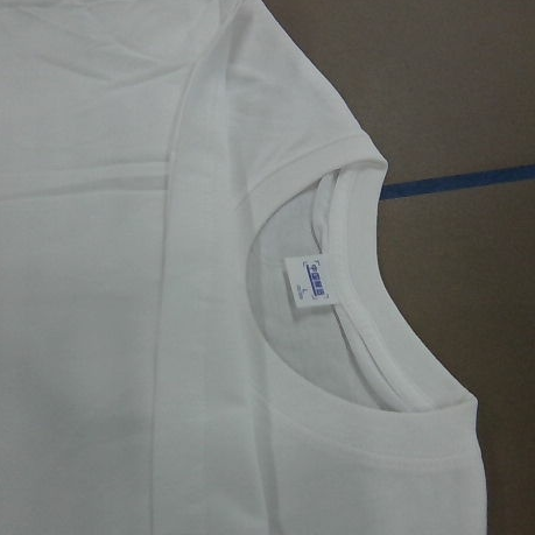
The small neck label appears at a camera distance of 29.2 cm.
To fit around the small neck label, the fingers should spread 2.1 cm.
